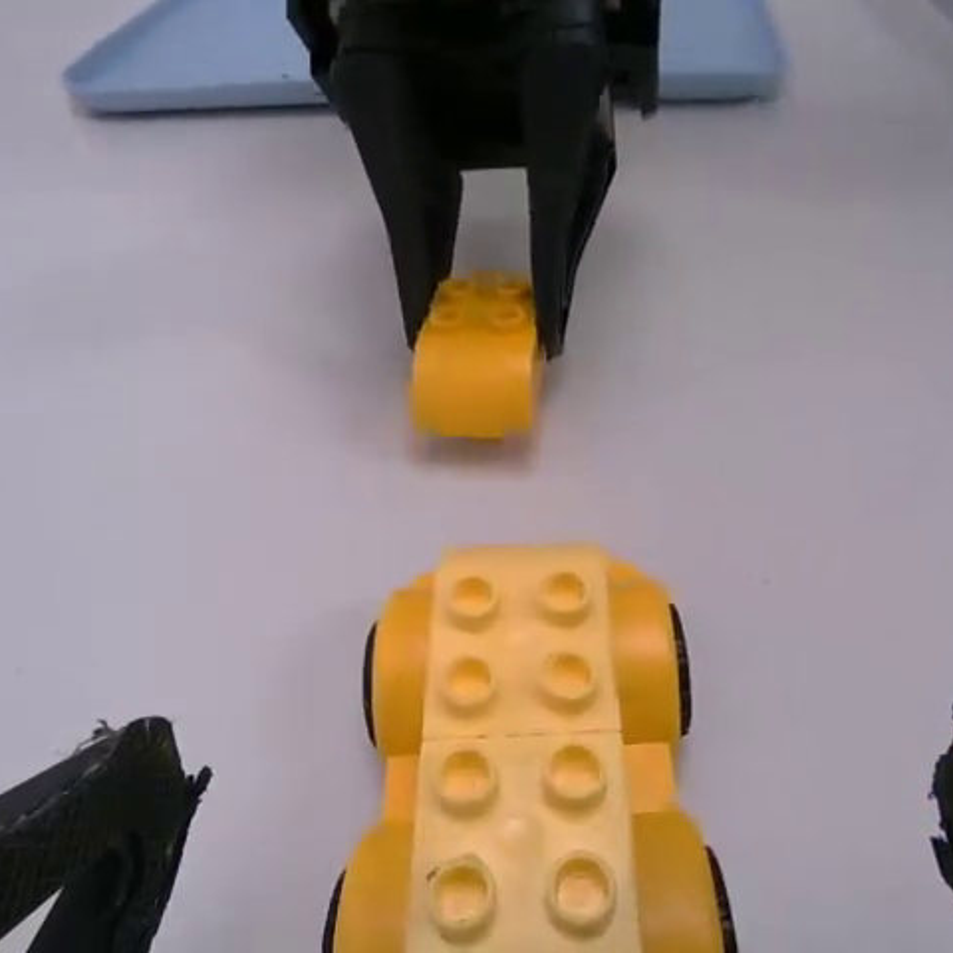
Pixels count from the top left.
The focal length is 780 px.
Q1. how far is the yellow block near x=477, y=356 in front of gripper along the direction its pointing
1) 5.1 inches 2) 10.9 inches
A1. 1

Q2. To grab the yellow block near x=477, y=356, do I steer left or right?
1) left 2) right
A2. 1

